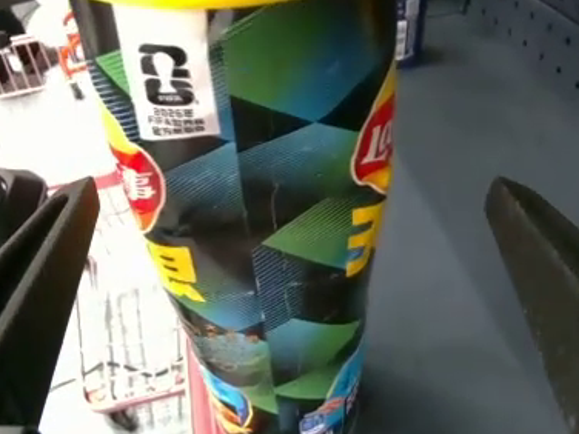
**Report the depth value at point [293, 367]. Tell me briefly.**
Point [293, 367] sits 0.162 meters from the camera.

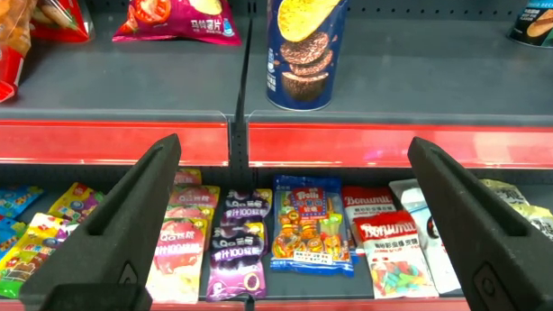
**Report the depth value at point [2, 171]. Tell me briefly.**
Point [2, 171] sits 0.715 meters from the camera.

